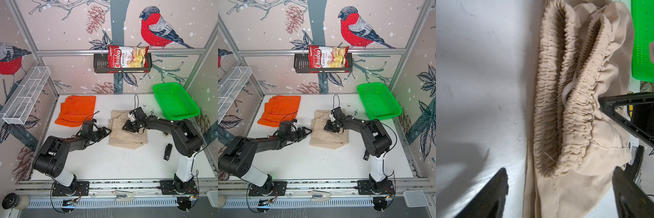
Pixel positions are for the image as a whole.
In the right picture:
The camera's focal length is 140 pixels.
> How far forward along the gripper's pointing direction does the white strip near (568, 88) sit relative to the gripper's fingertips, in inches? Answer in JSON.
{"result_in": 2.2}
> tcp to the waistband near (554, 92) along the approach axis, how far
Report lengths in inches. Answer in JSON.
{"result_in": 2.4}
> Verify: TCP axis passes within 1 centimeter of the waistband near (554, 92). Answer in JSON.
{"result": false}
